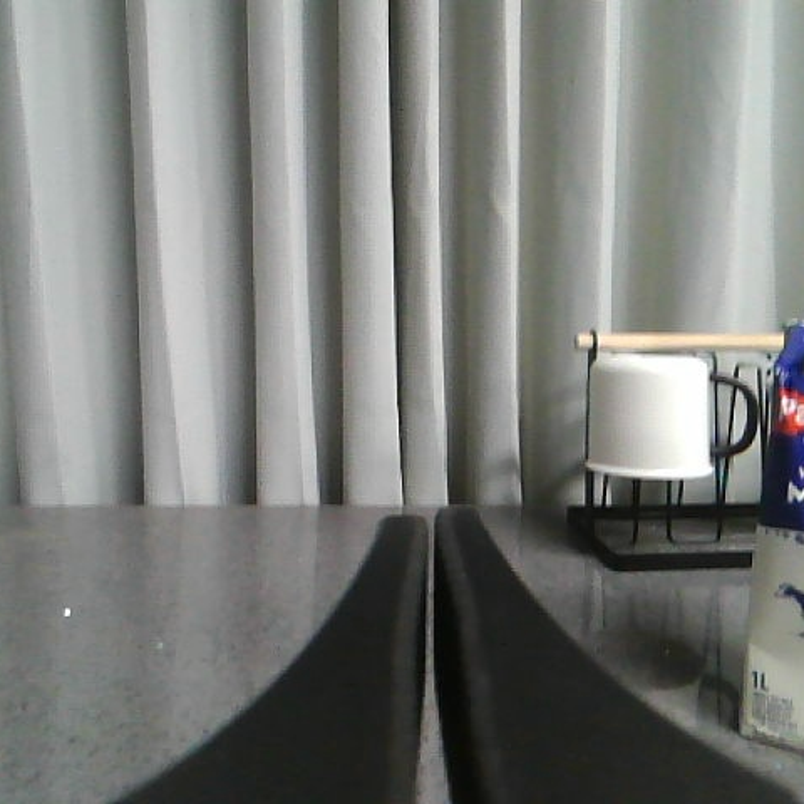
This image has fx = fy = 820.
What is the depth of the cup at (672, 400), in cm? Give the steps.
Actual span ≈ 9.0 cm
Endpoints: (671, 477), (674, 355)
Span in pixels = sqrt((674 - 671)^2 + (477 - 355)^2) = 122 px
Distance = focal length * actual span / span in pixels = 820 * 9.0 / 122 = 60.5 cm
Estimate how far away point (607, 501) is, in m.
0.749
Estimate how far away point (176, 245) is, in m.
0.756
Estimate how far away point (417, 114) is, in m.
0.754
